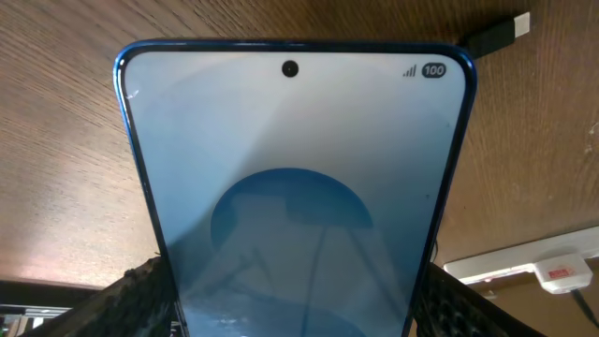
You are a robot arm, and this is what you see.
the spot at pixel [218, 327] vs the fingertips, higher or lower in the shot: lower
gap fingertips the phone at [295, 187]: 3.4 cm
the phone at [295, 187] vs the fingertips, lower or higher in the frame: higher
